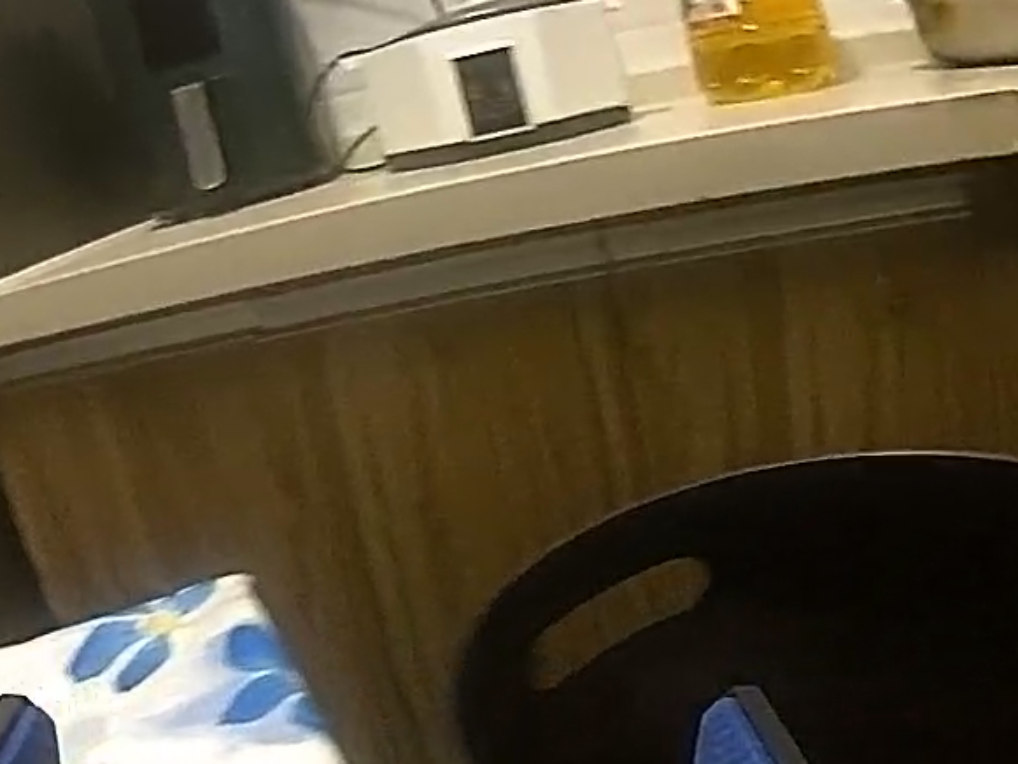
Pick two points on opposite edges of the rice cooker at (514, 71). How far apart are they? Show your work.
Actual size ≈ 26.1 cm
Edges: (367, 102), (616, 50)
Apparent size = √((616 - 367)² + (102 - 50)²) = 254 px
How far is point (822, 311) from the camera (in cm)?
77.0
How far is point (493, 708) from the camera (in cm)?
30.4
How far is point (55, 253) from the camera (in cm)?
120.6
